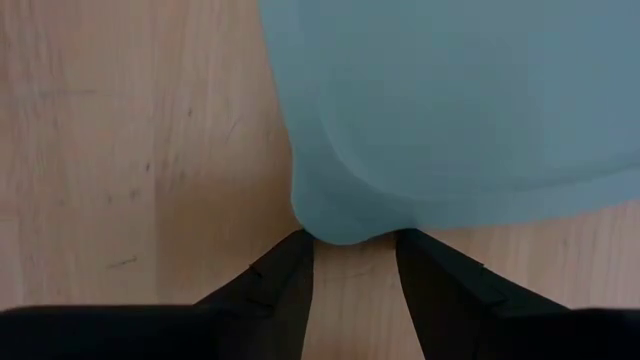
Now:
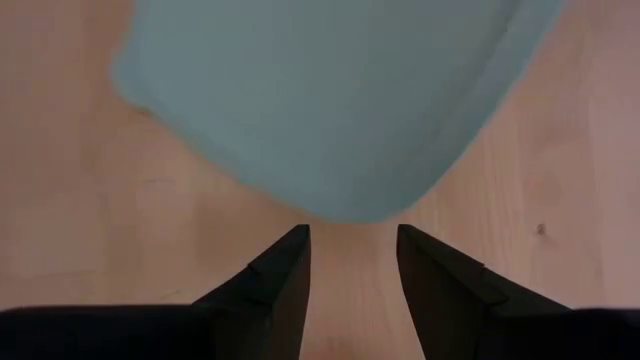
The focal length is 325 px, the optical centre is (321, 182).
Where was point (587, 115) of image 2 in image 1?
out of view
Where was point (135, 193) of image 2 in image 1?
[42, 109]
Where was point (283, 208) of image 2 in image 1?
[279, 162]
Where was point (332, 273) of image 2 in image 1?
[343, 271]
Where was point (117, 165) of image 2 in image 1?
[11, 58]
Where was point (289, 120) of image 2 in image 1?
[304, 13]
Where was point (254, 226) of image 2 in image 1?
[230, 185]
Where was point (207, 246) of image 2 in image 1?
[154, 207]
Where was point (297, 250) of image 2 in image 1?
on the gripper
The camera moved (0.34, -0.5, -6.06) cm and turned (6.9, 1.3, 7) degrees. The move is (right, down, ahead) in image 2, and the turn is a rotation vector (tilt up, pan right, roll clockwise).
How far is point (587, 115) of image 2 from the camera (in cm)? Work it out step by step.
In image 1: out of view, so can't triangulate
Depth by eye ≈ 17.5 cm
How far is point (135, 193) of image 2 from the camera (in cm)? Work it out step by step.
In image 1: (42, 109)
Lens distortion: small
Without the rotation = (42, 109) rotated by (-6.9, -1.3, -7) degrees = (28, 183)
Disparity in x = 28 - 135 = -107 px
Pixels from centre = 28 - 321 = -293 px
Depth = (focal length · move right - pixels from centre · move ahead) / disparity = (325 · 0.34 - (-293) · (-6.06)) / (-107) = (110.5 - 1775.58) / (-107) = -1665.08 / (-107) = 15.6 cm
